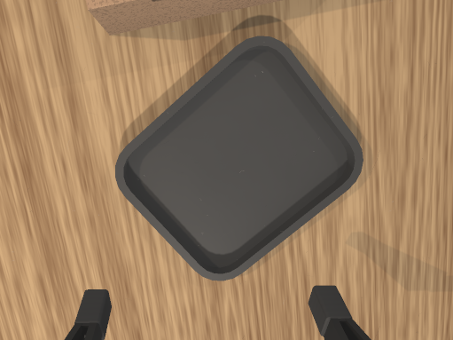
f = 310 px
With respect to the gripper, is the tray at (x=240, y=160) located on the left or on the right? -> right
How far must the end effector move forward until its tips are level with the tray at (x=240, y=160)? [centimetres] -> roughly 18.4 centimetres
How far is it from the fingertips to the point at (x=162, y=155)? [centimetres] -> roughly 19.0 centimetres
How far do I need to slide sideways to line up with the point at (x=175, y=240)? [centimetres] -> left: 2.0 centimetres
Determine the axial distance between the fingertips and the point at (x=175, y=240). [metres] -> roughly 0.144 metres
